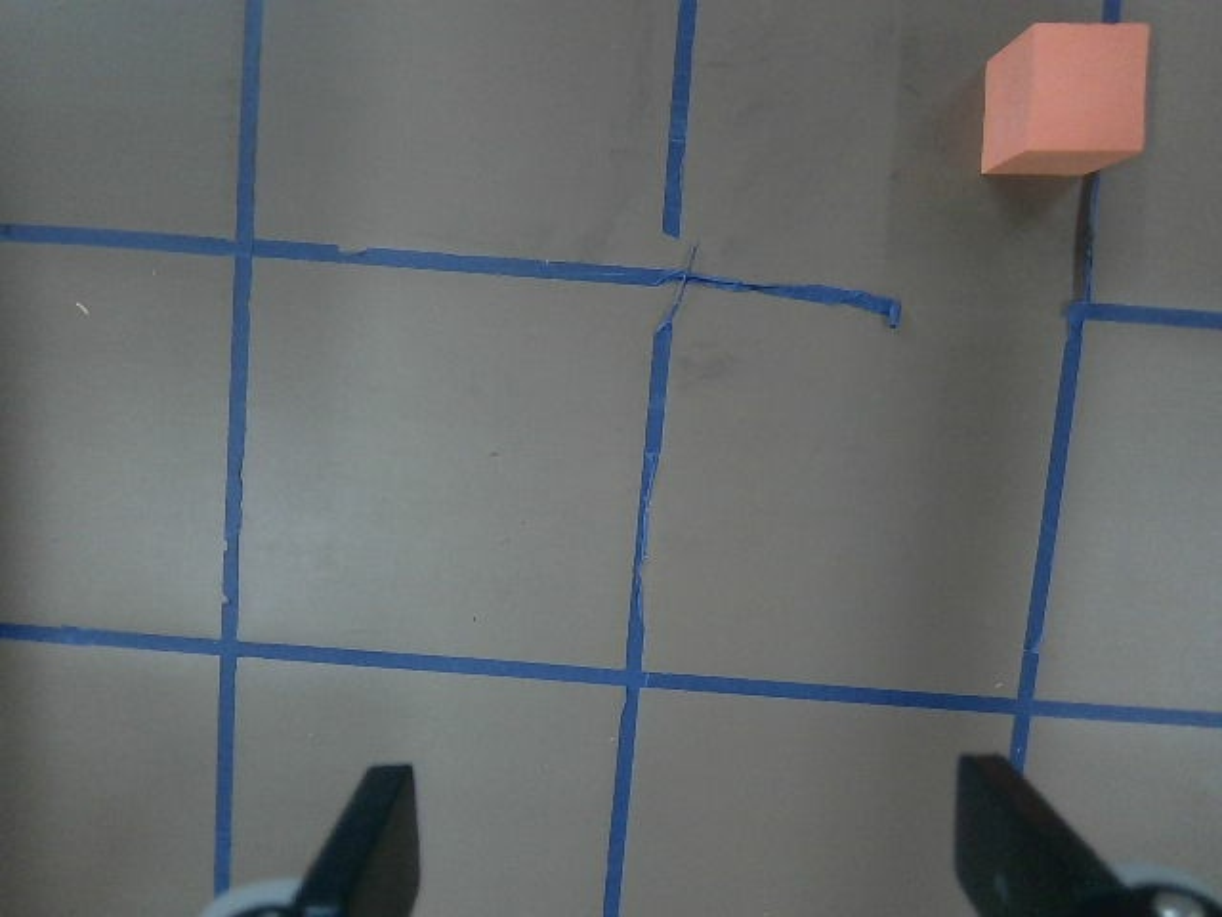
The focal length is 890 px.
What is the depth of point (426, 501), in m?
0.527
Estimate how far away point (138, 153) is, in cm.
50.6
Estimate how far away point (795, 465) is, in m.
0.523
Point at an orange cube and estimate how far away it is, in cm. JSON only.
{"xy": [1066, 85], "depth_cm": 44.1}
